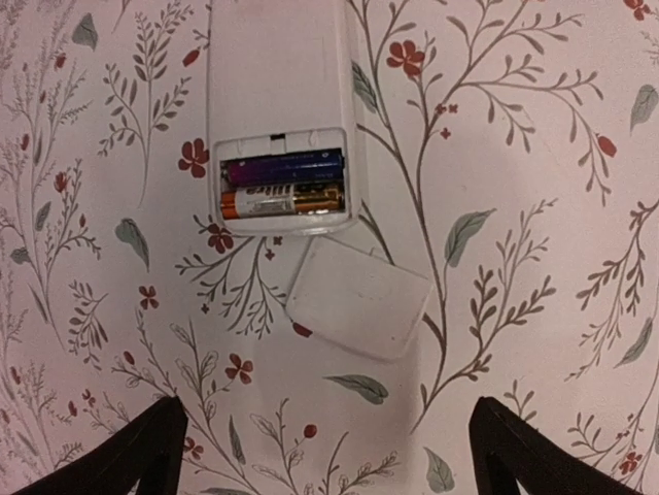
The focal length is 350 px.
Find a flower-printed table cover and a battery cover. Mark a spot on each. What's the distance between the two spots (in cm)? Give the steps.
Flower-printed table cover: pixel (509, 121), depth ≈ 11.7 cm
Battery cover: pixel (357, 301), depth ≈ 13.2 cm
Gap across the image ≈ 9.0 cm
Depth gap = 13.2 − 11.7 = 1.5 cm
Distance = √(gap across the image² + depth gap²) = √(9.0² + 1.5²) = 9.1 cm
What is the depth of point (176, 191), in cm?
14.2
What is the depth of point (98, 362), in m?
0.160
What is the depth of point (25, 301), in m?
0.170
